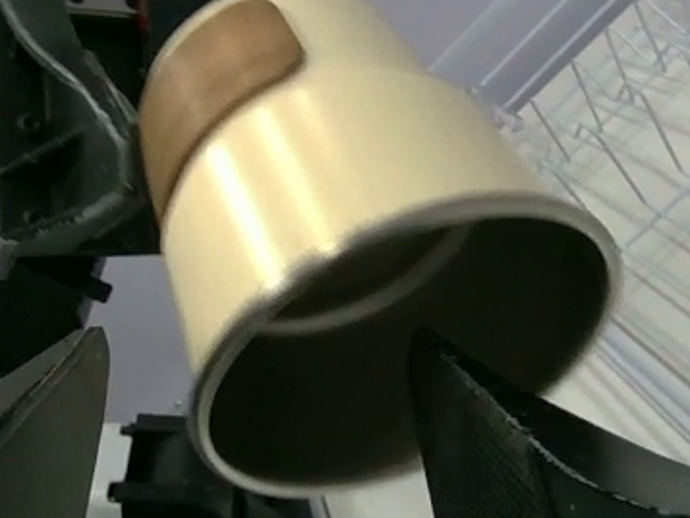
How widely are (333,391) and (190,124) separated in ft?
0.21

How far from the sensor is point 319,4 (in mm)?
145

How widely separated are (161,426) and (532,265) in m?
0.37

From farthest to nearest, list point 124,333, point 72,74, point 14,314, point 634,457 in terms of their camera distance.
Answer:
point 124,333 → point 14,314 → point 72,74 → point 634,457

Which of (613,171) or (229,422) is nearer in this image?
(229,422)

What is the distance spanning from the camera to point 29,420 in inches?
3.81

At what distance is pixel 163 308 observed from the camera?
2.554 ft

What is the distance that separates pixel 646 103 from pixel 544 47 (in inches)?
6.70

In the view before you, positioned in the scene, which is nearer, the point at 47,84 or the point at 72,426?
the point at 72,426

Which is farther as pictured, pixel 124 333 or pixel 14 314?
pixel 124 333

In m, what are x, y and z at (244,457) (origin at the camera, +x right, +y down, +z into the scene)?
(-0.019, 0.037, 0.143)

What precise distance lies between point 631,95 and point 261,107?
21.04 inches

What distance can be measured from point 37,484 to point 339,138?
0.07 metres

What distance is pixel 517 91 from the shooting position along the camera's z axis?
28.16 inches

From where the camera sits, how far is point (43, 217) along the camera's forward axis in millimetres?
217

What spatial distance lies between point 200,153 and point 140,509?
390 mm

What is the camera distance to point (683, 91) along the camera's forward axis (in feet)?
1.84

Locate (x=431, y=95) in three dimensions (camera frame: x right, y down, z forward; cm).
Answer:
(1.4, -2.7, 12.9)

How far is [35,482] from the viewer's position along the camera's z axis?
0.328ft

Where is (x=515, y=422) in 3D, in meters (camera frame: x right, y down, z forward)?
(0.021, 0.020, 0.098)

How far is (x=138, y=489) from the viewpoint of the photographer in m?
0.46

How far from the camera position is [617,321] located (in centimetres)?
48.3

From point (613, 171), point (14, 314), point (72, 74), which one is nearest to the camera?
point (72, 74)
